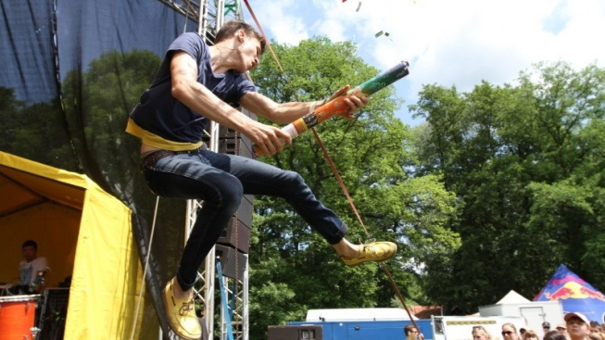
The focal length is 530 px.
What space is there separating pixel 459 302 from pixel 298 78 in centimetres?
1225

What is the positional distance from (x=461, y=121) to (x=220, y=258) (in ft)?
69.3

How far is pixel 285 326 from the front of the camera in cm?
705

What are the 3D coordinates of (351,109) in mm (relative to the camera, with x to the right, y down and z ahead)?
(220, -270, 2365)

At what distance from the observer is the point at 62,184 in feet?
13.8

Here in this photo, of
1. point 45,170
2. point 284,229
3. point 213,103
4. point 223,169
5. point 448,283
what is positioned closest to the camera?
point 213,103

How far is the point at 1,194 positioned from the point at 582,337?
6198 millimetres

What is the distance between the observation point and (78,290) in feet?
12.5

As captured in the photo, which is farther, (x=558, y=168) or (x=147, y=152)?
(x=558, y=168)

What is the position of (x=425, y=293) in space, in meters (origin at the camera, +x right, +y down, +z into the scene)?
(5.59, 5.59, 23.89)

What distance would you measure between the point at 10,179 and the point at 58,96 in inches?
66.0

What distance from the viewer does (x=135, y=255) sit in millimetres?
4453

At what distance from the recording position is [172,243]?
4.93m

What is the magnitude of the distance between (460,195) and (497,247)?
9.76ft

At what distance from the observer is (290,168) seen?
18.5 m

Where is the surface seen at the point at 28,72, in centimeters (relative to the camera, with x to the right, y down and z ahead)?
(-242, -86, 466)

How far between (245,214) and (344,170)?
32.4 feet

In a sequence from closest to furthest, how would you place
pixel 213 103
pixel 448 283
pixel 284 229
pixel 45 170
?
pixel 213 103 → pixel 45 170 → pixel 284 229 → pixel 448 283

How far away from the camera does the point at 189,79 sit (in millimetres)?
2137

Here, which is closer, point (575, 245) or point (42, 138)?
point (42, 138)

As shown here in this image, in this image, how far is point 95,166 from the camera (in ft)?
15.0

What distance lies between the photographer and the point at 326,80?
1820 cm

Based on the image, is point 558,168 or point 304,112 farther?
point 558,168
